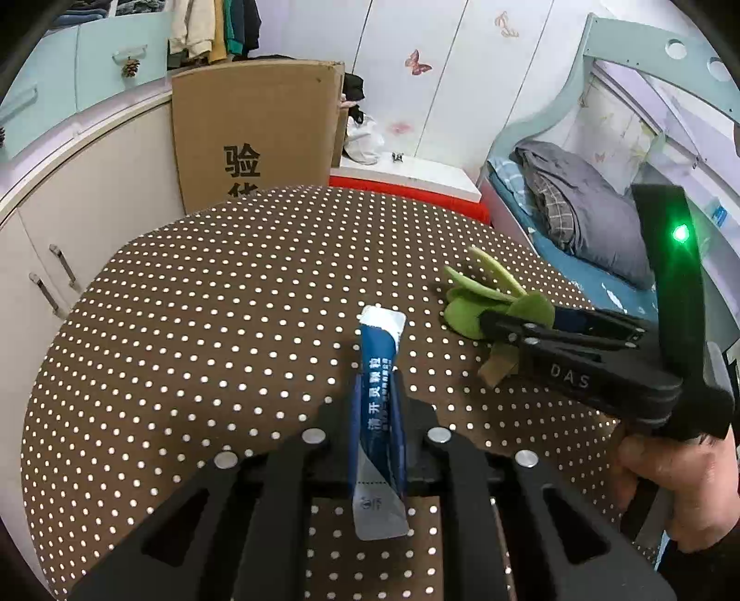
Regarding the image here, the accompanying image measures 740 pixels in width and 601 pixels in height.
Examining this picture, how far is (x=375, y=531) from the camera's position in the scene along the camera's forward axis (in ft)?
0.250

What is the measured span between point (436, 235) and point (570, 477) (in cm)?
22.3

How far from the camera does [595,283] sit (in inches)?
33.22

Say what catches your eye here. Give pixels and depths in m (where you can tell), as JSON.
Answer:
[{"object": "round dotted table", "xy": [208, 324], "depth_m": 0.145}, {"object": "tall cardboard box", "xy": [255, 134], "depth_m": 0.577}, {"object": "grey blanket", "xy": [583, 208], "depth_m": 0.816}, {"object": "leaves", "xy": [486, 304]}]

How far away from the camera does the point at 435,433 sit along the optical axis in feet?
0.241

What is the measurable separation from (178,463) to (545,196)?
124.3cm

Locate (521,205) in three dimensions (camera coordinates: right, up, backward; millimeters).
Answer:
(664, 454, -1076)

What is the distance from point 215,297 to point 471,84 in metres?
1.457

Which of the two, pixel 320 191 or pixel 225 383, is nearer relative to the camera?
pixel 225 383

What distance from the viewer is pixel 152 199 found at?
55.2 cm

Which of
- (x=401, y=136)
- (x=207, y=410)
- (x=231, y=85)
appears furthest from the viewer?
(x=401, y=136)

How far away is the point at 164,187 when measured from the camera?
23.25 inches

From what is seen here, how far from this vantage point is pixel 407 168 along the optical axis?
1.161 meters

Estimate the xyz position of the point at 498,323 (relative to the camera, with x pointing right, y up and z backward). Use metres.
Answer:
(0.070, -0.008, -0.147)

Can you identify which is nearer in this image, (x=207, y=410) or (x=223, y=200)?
(x=207, y=410)

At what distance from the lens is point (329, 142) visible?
0.656 meters

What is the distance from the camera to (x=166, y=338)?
13.1cm

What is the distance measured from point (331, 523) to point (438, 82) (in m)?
1.488
